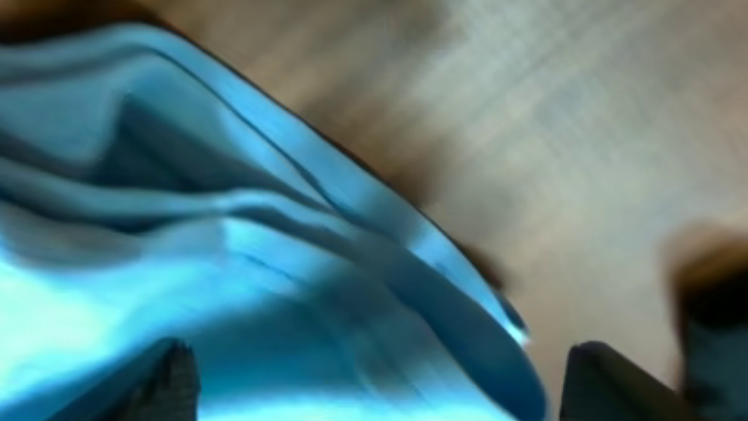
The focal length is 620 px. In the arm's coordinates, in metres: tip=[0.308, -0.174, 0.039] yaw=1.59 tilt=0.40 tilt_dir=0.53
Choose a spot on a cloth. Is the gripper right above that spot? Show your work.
Cloth: pixel (61, 202)
Going straight down, the gripper lands at: (340, 192)
Offset right in the picture ~ -0.046 m
Offset up in the picture ~ 0.016 m
Picture right, in the arm's axes = (cos(yaw), sin(yaw)) = (cos(1.59), sin(1.59)) = (-0.019, 1.000)
Picture up, in the arm's axes = (-sin(yaw), cos(yaw)) = (-1.000, -0.019)
Move = offset right * picture right + offset up * picture up = -0.046 * (-0.019, 1.000) + 0.016 * (-1.000, -0.019) = (-0.015, -0.046) m
New position = tip + move = (0.308, -0.174) + (-0.015, -0.046) = (0.293, -0.220) m
Distance to move = sqrt((-0.015)**2 + (-0.046)**2) = 0.048 m
Lined up (within 0.02 m)? 0.048 >= 0.02, so no
